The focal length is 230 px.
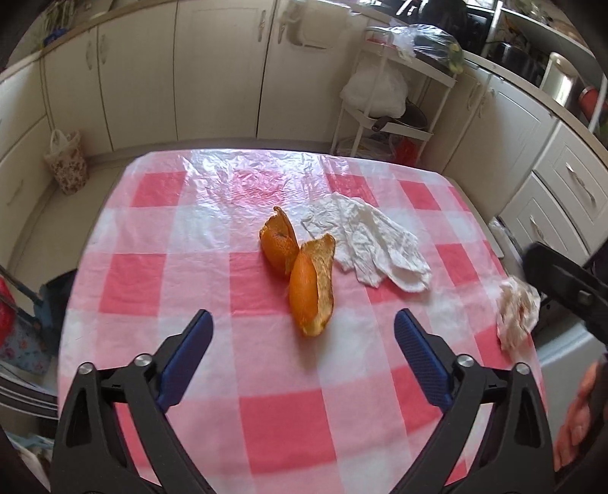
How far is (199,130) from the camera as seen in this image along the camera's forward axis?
0.888m

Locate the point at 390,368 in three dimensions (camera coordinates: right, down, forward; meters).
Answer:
(0.068, 0.092, 0.152)

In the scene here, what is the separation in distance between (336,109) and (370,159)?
272 mm

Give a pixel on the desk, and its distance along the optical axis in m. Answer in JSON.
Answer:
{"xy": [160, 274], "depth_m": 0.162}

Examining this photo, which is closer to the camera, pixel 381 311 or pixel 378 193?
pixel 381 311

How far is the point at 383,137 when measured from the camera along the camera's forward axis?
100.6 centimetres

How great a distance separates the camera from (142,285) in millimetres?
152

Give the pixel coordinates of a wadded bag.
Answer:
(517, 312)

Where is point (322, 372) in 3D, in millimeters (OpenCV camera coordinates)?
(14, 86, 144)

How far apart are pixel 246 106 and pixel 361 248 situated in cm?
91.5

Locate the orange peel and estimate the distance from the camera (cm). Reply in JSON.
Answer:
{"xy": [304, 277], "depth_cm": 16.2}

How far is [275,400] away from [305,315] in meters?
0.061

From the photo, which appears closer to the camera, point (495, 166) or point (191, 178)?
point (191, 178)

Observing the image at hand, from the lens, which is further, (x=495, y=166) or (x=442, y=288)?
(x=495, y=166)

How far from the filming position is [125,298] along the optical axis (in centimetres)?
14.1

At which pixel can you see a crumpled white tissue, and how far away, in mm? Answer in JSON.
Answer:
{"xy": [369, 247], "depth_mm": 220}

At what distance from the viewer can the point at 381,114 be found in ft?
2.294

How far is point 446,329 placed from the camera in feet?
0.587

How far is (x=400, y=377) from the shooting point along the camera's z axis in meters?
0.148

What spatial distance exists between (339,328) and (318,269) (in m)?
0.048

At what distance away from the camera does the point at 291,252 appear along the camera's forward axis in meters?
0.176
